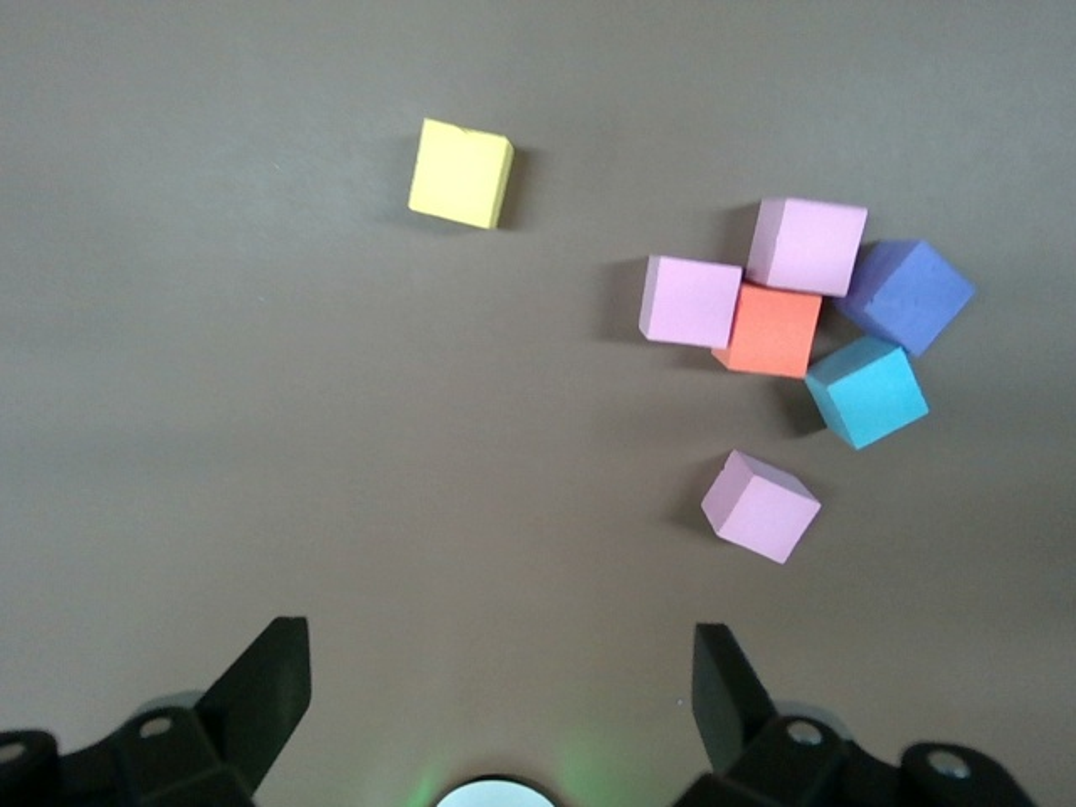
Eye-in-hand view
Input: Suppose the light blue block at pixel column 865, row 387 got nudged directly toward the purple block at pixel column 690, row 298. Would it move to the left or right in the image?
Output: Left.
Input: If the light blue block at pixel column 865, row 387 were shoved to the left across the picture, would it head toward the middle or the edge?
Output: The middle.
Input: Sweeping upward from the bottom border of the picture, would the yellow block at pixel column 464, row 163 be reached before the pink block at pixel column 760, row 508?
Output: No.
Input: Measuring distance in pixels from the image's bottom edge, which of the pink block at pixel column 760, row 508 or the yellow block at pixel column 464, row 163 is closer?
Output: The pink block.
